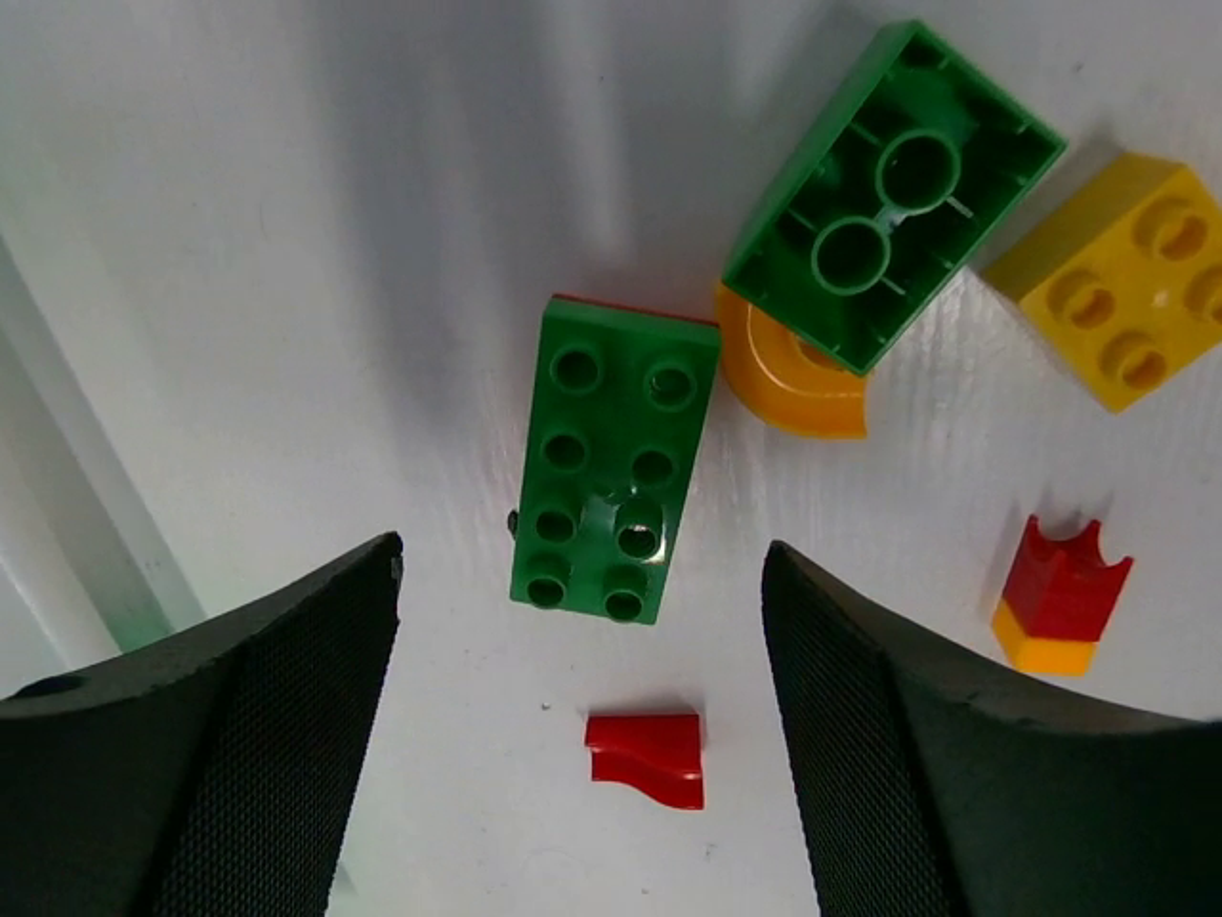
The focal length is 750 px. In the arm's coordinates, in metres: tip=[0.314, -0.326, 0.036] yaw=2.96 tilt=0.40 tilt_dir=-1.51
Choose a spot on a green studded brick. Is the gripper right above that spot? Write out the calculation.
Green studded brick: pixel (602, 461)
Spot straight below the gripper: (578, 552)
Error right in the image: about 0.005 m
Error up in the image: about 0.021 m
Image right, in the arm's axes = (cos(yaw), sin(yaw)) = (cos(2.96), sin(2.96)) = (-0.984, 0.181)
Image up, in the arm's axes = (-sin(yaw), cos(yaw)) = (-0.181, -0.984)
Move = error right * image right + error up * image up = 0.005 * (-0.984, 0.181) + 0.021 * (-0.181, -0.984) = (-0.009, -0.020) m
Target = tip + move = (0.314, -0.326) + (-0.009, -0.020) = (0.305, -0.346) m
Length of the move = sqrt((-0.009)^2 + (-0.020)^2) = 0.022 m
Lined up (within 0.02 m)? 0.022 >= 0.02, so no
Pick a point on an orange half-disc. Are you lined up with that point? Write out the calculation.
Orange half-disc: pixel (787, 375)
Spot straight below the gripper: (578, 552)
Error right in the image: about 0.039 m
Error up in the image: about 0.031 m
Image right, in the arm's axes = (cos(yaw), sin(yaw)) = (cos(2.96), sin(2.96)) = (-0.984, 0.181)
Image up, in the arm's axes = (-sin(yaw), cos(yaw)) = (-0.181, -0.984)
Move = error right * image right + error up * image up = 0.039 * (-0.984, 0.181) + 0.031 * (-0.181, -0.984) = (-0.044, -0.023) m
Target = tip + move = (0.314, -0.326) + (-0.044, -0.023) = (0.270, -0.349) m
Length of the move = sqrt((-0.044)^2 + (-0.023)^2) = 0.050 m
Lined up (within 0.02 m)? 0.050 >= 0.02, so no
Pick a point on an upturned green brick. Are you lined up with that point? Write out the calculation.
Upturned green brick: pixel (896, 191)
Spot straight below the gripper: (578, 552)
Error right in the image: about 0.052 m
Error up in the image: about 0.067 m
Image right, in the arm's axes = (cos(yaw), sin(yaw)) = (cos(2.96), sin(2.96)) = (-0.984, 0.181)
Image up, in the arm's axes = (-sin(yaw), cos(yaw)) = (-0.181, -0.984)
Move = error right * image right + error up * image up = 0.052 * (-0.984, 0.181) + 0.067 * (-0.181, -0.984) = (-0.063, -0.057) m
Target = tip + move = (0.314, -0.326) + (-0.063, -0.057) = (0.251, -0.383) m
Length of the move = sqrt((-0.063)^2 + (-0.057)^2) = 0.085 m
Lined up (within 0.02 m)? 0.085 >= 0.02, so no
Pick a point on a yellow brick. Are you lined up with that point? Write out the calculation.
Yellow brick: pixel (1127, 277)
Spot straight below the gripper: (578, 552)
Error right in the image: about 0.093 m
Error up in the image: about 0.055 m
Image right, in the arm's axes = (cos(yaw), sin(yaw)) = (cos(2.96), sin(2.96)) = (-0.984, 0.181)
Image up, in the arm's axes = (-sin(yaw), cos(yaw)) = (-0.181, -0.984)
Move = error right * image right + error up * image up = 0.093 * (-0.984, 0.181) + 0.055 * (-0.181, -0.984) = (-0.101, -0.037) m
Target = tip + move = (0.314, -0.326) + (-0.101, -0.037) = (0.213, -0.363) m
Length of the move = sqrt((-0.101)^2 + (-0.037)^2) = 0.108 m
Lined up (within 0.02 m)? 0.108 >= 0.02, so no
